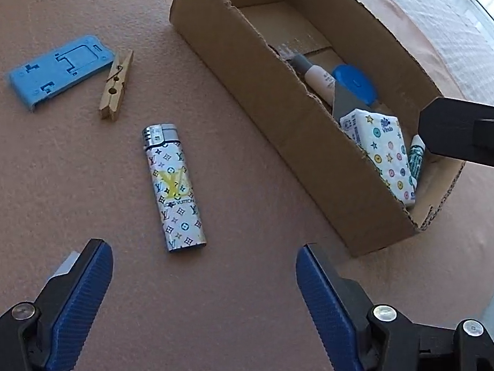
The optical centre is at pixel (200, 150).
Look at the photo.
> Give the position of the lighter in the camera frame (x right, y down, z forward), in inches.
(-0.8, 0.6, 7.6)
